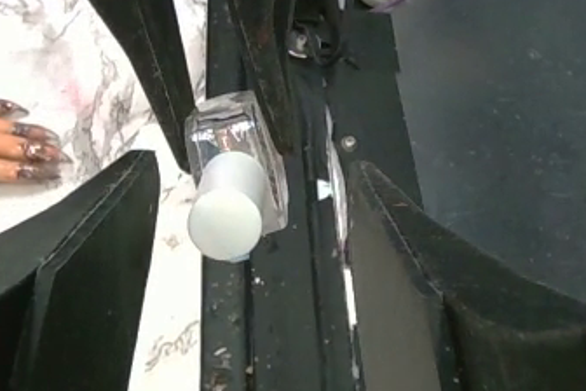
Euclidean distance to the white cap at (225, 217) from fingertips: 1.3 centimeters.
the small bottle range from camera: 15.3 centimeters.
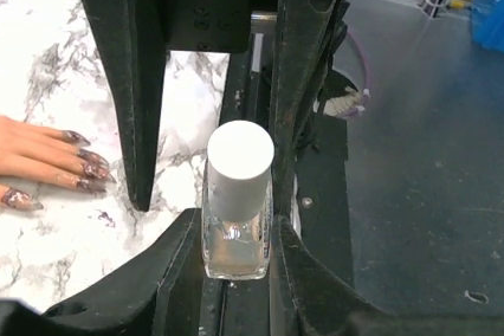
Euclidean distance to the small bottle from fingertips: 2.8 centimeters.
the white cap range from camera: 10.8 centimeters.
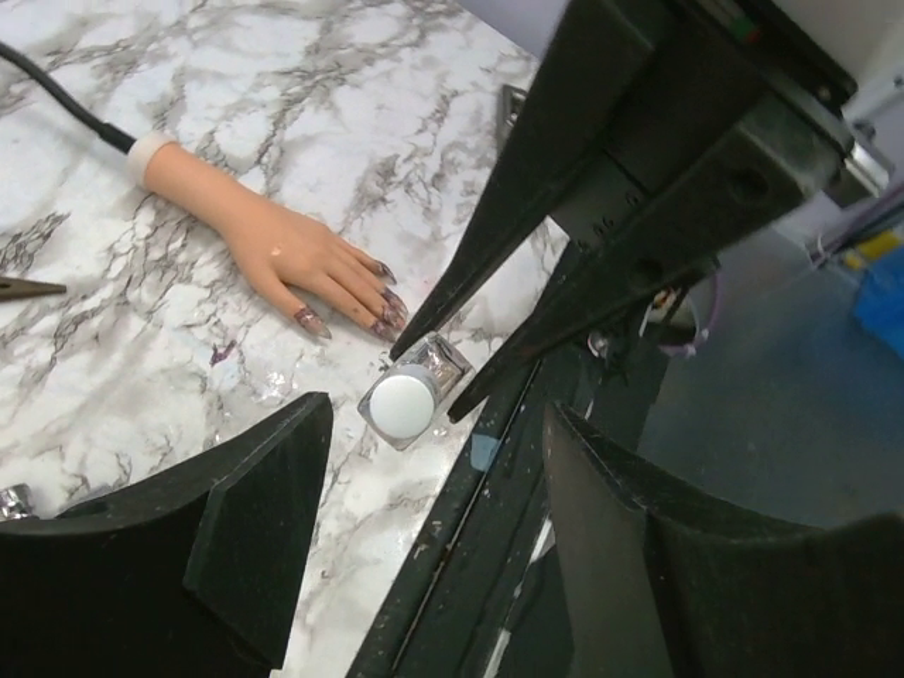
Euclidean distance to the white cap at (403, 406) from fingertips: 1.8 centimeters.
